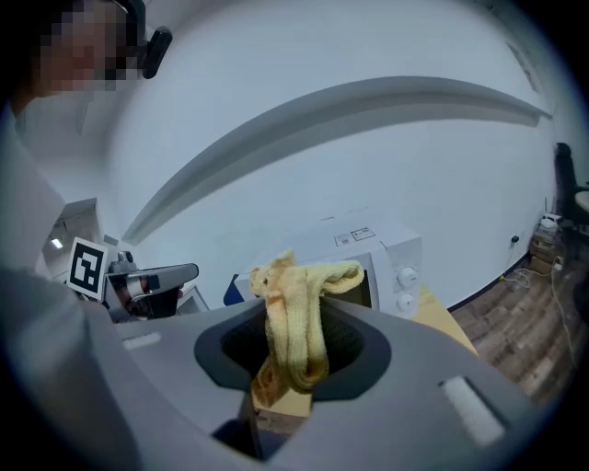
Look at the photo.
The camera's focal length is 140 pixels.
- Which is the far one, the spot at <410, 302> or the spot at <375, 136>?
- the spot at <375, 136>
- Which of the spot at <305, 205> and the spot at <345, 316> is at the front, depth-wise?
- the spot at <345, 316>
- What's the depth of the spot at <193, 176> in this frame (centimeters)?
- 73.6 centimetres
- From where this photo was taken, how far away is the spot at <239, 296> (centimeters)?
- 77.5 centimetres
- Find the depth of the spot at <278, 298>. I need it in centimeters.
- 8.6 centimetres
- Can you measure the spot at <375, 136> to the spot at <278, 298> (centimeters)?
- 75.7 centimetres
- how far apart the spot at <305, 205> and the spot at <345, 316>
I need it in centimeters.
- 62.7 centimetres
